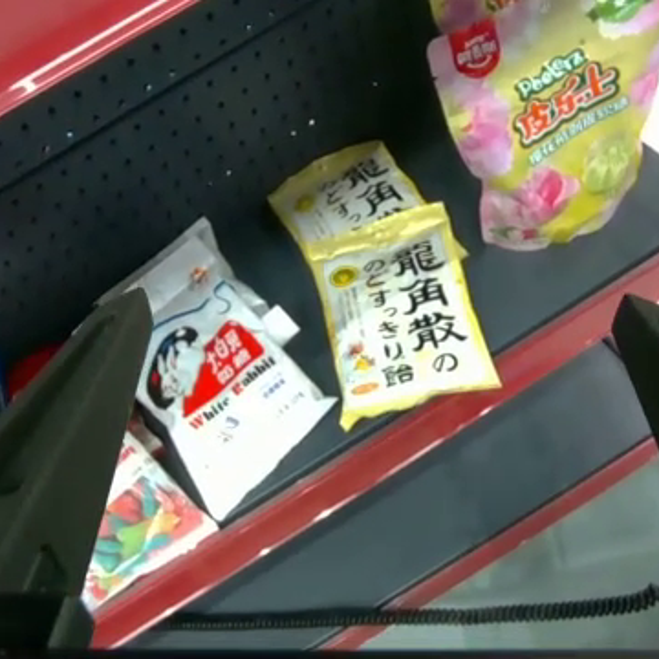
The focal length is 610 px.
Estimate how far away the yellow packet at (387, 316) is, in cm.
51.7
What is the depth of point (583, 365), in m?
0.878
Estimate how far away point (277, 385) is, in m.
0.503
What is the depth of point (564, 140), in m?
0.463
